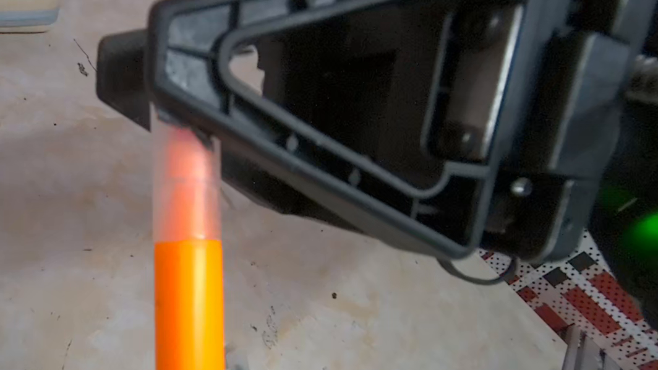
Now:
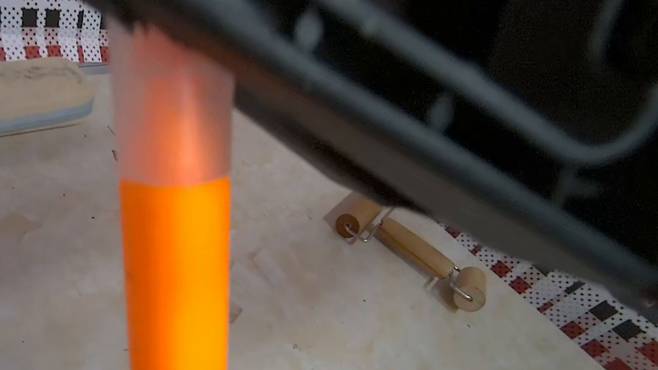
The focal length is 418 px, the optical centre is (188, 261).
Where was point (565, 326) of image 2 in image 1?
[504, 274]
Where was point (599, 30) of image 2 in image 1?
moved
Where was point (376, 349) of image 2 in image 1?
[329, 274]
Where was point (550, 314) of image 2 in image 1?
[490, 262]
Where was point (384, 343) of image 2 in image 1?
[338, 269]
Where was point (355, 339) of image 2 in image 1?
[311, 263]
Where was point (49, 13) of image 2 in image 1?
out of view
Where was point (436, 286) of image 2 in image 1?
hidden
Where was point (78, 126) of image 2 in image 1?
[42, 35]
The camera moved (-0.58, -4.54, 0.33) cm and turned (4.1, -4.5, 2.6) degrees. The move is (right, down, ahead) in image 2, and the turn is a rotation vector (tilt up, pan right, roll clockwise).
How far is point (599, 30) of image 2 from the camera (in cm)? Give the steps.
In image 1: it moved, so can't triangulate
Estimated depth ≈ 4.4 cm
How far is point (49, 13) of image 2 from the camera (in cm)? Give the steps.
In image 1: out of view, so can't triangulate
Estimated depth ≈ 53.8 cm
